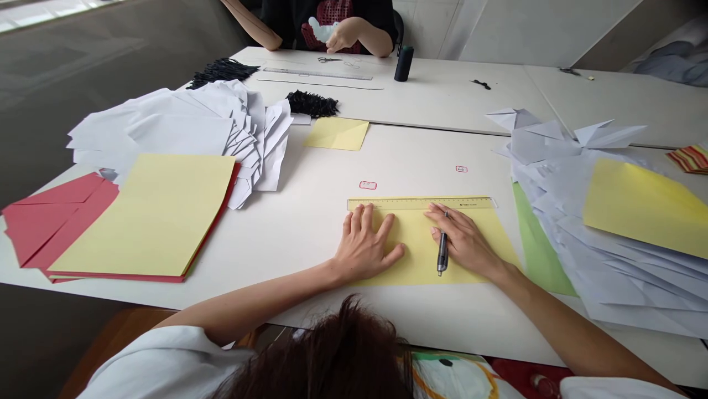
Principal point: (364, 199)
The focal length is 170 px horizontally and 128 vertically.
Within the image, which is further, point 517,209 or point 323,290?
point 517,209

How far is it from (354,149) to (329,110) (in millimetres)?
193

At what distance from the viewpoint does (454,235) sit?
284mm

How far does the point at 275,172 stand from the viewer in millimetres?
380

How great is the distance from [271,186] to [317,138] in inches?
8.32

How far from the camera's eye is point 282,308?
0.23 meters

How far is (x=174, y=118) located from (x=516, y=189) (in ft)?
2.66

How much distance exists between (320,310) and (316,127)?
53.0 centimetres

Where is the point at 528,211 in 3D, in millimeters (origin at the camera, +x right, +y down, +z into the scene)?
(340, 34, 363)

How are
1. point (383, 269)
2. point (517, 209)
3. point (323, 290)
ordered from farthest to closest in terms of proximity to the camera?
point (517, 209), point (383, 269), point (323, 290)

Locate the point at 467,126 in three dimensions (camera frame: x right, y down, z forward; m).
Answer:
(0.282, -0.266, 0.481)

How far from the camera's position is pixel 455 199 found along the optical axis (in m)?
0.37

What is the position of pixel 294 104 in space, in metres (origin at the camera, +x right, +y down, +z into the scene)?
(-0.194, -0.343, 0.479)

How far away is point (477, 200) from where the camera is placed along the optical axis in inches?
14.73

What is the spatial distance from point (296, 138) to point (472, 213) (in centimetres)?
48.8

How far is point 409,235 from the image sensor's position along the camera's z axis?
32.8 centimetres

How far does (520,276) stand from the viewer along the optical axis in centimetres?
26.0

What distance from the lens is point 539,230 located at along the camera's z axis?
13.45 inches

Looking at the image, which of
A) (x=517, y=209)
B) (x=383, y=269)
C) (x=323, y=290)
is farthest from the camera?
(x=517, y=209)

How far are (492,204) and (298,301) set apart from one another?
0.42 meters

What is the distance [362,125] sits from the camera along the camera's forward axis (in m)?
0.49
